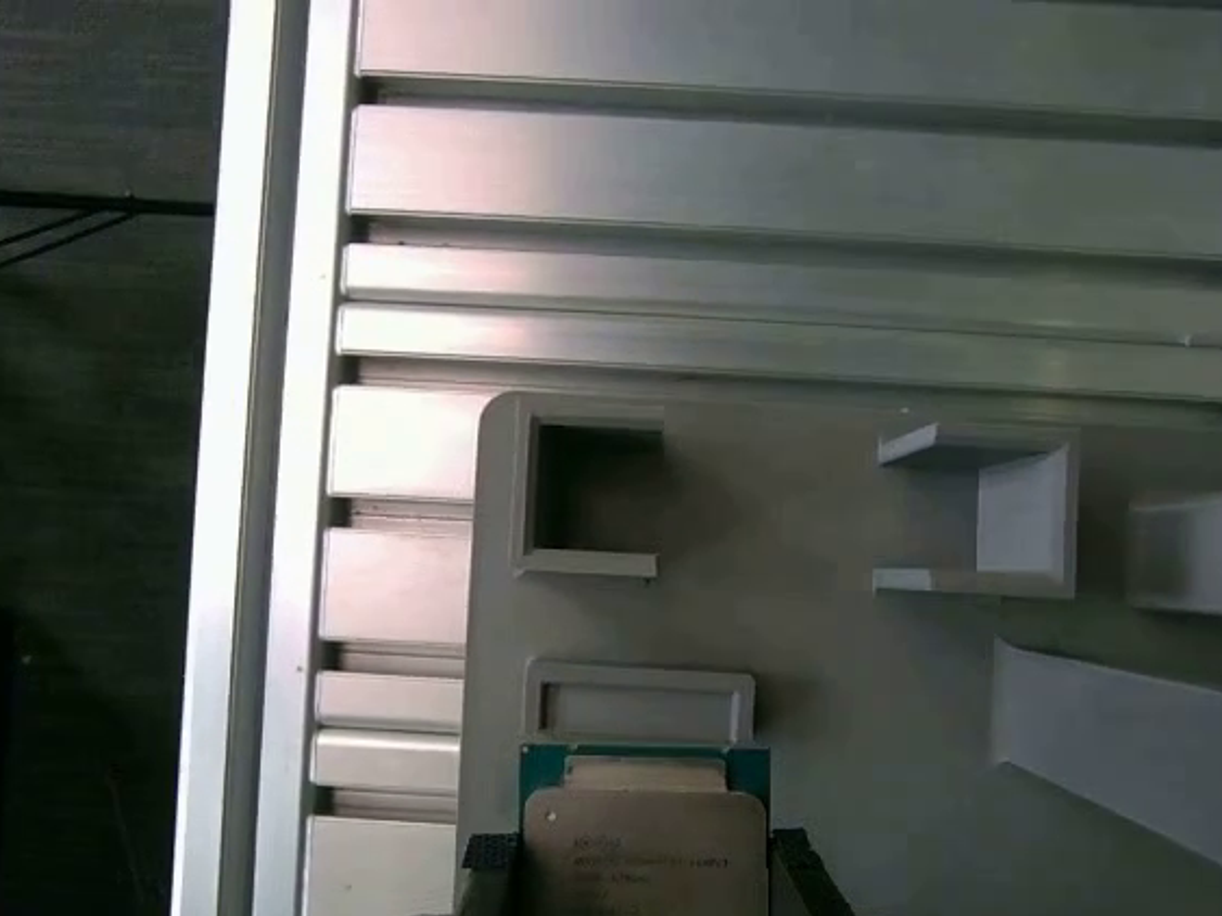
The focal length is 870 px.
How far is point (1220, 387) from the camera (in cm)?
23.8
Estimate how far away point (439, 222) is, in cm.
24.3
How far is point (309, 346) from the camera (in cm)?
24.1
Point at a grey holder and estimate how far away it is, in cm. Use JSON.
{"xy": [1021, 467], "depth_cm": 20.7}
